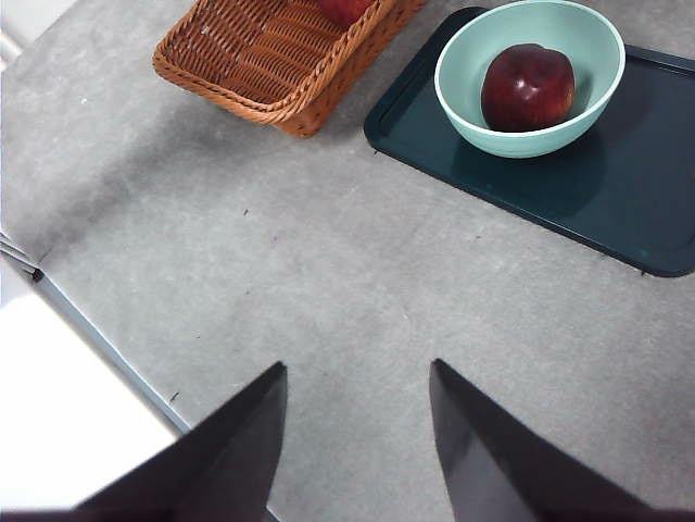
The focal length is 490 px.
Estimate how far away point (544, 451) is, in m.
0.080
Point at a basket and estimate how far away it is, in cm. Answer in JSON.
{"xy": [272, 60], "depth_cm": 48.6}
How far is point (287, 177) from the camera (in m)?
0.425
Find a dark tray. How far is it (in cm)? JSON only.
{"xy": [616, 190], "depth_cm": 33.0}
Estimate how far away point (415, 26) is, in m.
0.462
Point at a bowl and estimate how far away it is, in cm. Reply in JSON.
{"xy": [568, 27], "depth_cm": 34.6}
